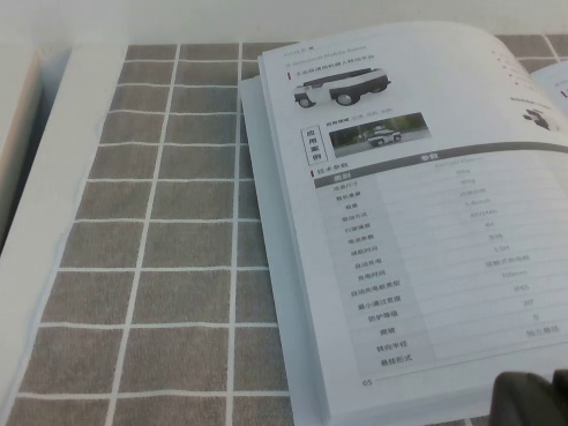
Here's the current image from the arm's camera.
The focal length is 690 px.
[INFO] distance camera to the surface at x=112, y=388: 0.315 metres
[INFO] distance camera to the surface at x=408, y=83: 0.467 metres
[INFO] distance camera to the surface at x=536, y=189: 0.372 metres
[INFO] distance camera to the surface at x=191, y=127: 0.506 metres
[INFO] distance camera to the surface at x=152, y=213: 0.423 metres
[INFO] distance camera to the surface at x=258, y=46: 0.618 metres
